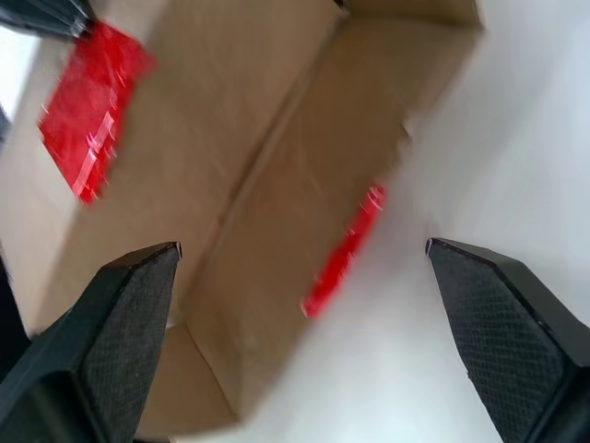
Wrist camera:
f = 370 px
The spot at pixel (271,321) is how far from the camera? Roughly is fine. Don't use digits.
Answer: thirteen centimetres
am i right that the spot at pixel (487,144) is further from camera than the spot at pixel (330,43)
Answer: no
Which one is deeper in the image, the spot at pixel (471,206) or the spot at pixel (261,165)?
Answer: the spot at pixel (261,165)
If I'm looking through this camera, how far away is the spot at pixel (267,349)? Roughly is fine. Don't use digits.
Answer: thirteen centimetres
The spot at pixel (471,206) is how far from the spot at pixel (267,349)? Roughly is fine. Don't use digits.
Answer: eight centimetres
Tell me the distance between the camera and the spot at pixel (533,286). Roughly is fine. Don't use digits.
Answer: seven centimetres
